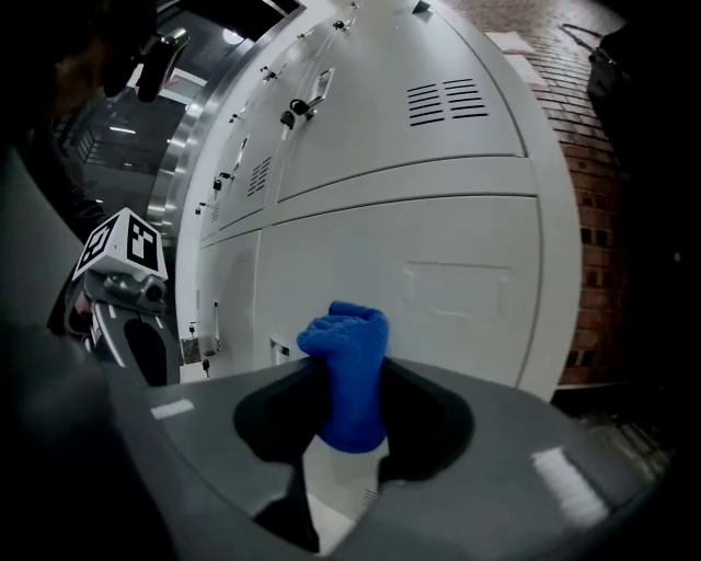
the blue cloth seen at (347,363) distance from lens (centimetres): 8.2
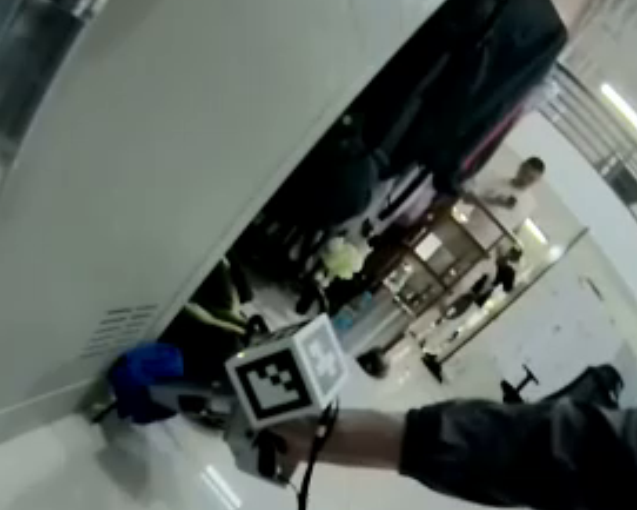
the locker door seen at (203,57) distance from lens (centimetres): 16.6
